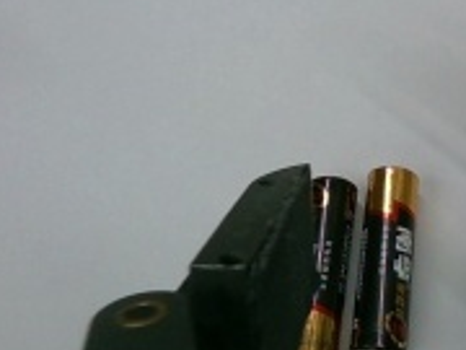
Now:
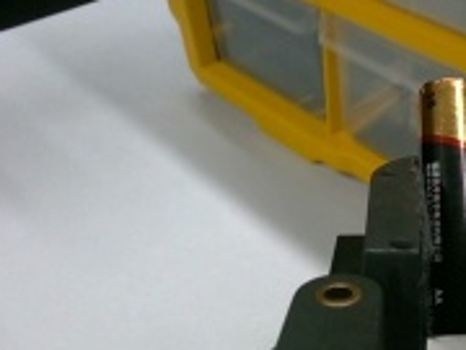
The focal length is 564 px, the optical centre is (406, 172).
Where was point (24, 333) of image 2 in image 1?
[59, 43]
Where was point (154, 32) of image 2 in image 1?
out of view
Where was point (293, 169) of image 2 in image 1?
out of view
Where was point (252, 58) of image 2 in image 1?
out of view
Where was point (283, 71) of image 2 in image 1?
out of view
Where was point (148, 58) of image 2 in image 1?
out of view
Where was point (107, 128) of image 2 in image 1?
out of view
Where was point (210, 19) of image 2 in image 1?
out of view
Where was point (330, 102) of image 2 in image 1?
out of view
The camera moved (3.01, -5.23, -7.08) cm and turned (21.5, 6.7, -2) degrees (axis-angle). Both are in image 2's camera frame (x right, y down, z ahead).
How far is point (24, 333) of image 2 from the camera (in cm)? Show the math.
In image 1: (59, 43)
Lens distortion: small
Without the rotation = (59, 43) rotated by (-21.5, -6.7, 2) degrees = (-30, 242)
Disparity in y = 242 - 333 = -91 px
Pixels from centre = 242 - 172 = 70 px
Depth = (focal length × move down - pixels from centre × move ahead) / disparity = (564 × (-5.23) - 70 × (-7.08)) / (-91) = (-2949.72 - (-495.6)) / (-91) = -2454.12 / (-91) = 27.0 cm
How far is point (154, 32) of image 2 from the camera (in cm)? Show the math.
In image 1: out of view, so can't triangulate
Depth by eye ≈ 47.1 cm
